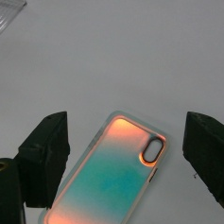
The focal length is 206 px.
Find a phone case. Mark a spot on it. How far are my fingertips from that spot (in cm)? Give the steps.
Where the fingertips would meet: at (124, 125), depth ≈ 11.2 cm
Phone case: at (112, 180), depth ≈ 21.1 cm
Ahead = object depth - fingertip depth = 21.1 - 11.2 = 9.9 cm
Right of the fingertips ≈ -0.5 cm
Down from the fingertips ≈ 6.2 cm
Straight-line distance = √(ahead² + right² + down²) = √(9.9² + (-0.5)² + 6.2²) = 11.7 cm
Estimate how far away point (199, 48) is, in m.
0.26
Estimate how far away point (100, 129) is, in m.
0.24
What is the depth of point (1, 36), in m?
0.35
